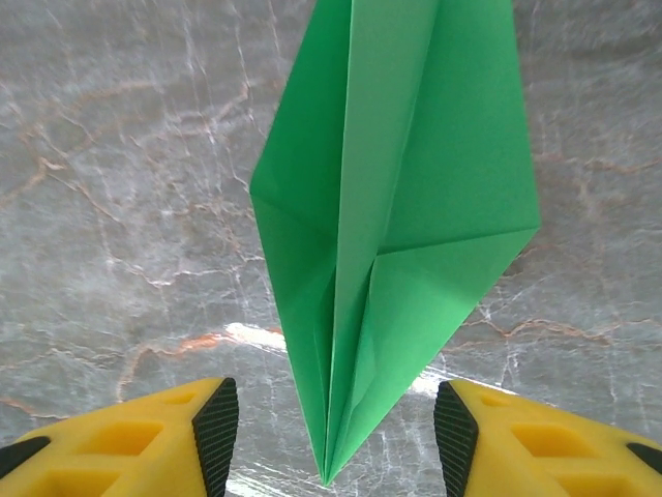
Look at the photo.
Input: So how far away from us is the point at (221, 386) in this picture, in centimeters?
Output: 8.4
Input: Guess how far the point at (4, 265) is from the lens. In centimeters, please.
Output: 19.9
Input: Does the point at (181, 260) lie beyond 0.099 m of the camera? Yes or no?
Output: yes
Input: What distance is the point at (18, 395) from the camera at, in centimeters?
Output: 21.3
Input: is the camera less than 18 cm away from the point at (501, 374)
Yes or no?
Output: yes
